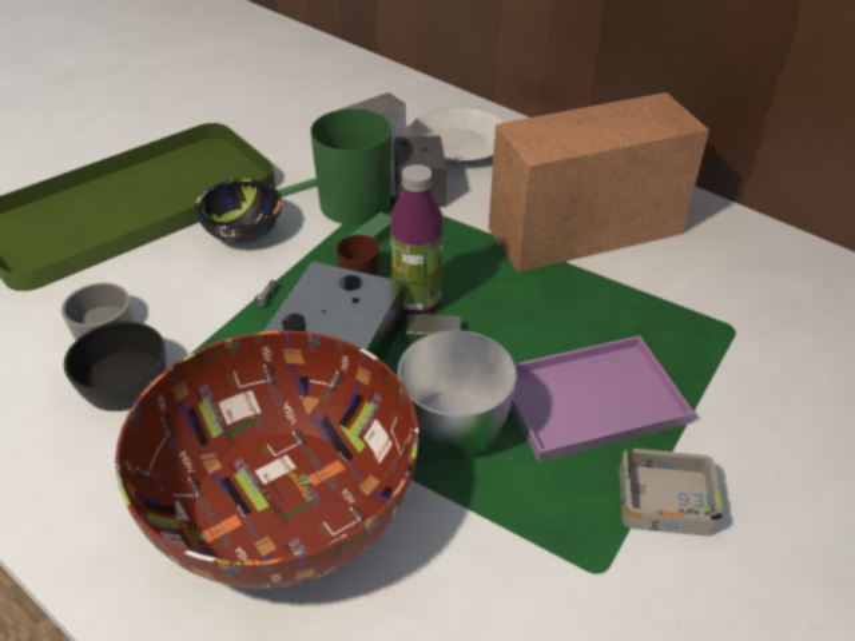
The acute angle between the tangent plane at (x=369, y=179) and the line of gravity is 2°.
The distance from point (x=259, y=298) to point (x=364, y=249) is 13.9 centimetres.
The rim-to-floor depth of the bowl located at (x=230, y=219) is 4.6 centimetres.
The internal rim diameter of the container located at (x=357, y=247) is 4.8 centimetres.
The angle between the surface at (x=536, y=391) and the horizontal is 0°.
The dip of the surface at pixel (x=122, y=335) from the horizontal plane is 78°.
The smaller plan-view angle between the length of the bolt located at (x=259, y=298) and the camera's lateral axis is 70°.
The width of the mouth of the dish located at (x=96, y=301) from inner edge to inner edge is 6.4 centimetres.
